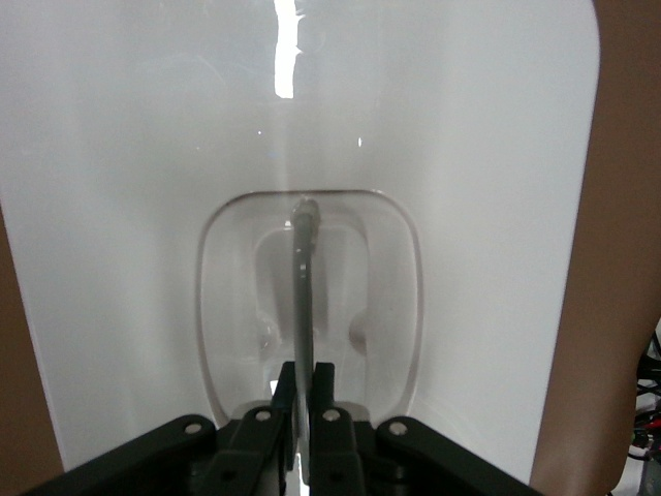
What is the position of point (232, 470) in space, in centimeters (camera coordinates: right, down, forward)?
(-2.2, 4.8, 8.8)

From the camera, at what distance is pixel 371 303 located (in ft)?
0.693

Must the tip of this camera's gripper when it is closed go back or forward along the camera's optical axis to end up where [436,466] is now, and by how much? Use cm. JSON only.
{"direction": "back", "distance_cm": 7.0}

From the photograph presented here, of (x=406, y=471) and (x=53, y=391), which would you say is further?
(x=53, y=391)

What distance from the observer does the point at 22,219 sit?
0.178 meters

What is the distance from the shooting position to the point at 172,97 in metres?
0.179

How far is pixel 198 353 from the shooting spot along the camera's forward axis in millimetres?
213

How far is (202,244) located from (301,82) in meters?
0.092

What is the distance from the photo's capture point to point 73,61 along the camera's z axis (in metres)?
0.165

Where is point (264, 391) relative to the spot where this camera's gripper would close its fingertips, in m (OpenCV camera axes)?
(-0.026, 0.012, 0.049)

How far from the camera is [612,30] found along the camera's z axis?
176 millimetres

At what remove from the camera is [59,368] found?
0.207m

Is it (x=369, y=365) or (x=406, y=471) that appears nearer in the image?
(x=406, y=471)

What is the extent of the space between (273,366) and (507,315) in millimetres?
130

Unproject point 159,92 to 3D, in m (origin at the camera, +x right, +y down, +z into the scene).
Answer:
(-0.078, -0.071, 0.178)

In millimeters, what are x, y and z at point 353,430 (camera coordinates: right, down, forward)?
(6, 50, 113)

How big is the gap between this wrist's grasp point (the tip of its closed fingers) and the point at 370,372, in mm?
61

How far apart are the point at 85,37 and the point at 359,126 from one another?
0.121m

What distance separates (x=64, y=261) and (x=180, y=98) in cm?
9.6

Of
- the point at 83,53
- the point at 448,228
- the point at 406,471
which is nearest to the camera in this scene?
the point at 406,471

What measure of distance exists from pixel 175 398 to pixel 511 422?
7.62 inches

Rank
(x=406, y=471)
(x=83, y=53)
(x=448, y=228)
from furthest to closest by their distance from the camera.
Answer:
(x=448, y=228) → (x=83, y=53) → (x=406, y=471)

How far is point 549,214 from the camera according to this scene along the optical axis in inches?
7.89

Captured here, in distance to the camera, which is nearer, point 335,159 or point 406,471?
point 406,471

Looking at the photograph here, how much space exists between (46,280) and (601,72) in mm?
277

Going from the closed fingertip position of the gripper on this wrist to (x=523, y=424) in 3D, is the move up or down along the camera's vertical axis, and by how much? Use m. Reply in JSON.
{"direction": "down", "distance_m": 0.039}

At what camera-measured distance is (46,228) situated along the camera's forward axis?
0.184 m
